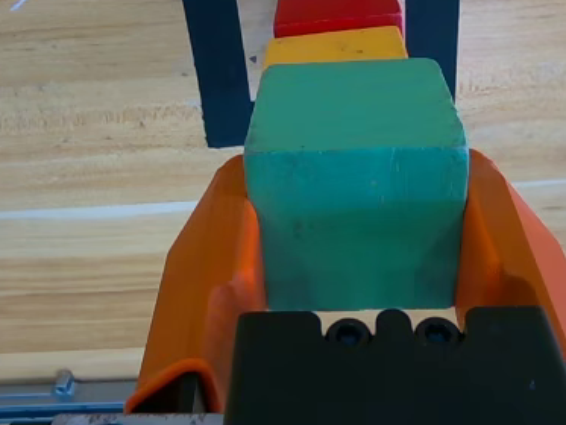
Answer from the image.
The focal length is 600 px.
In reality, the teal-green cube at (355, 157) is 4.2 cm wide.
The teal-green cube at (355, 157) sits 11.2 cm from the camera.
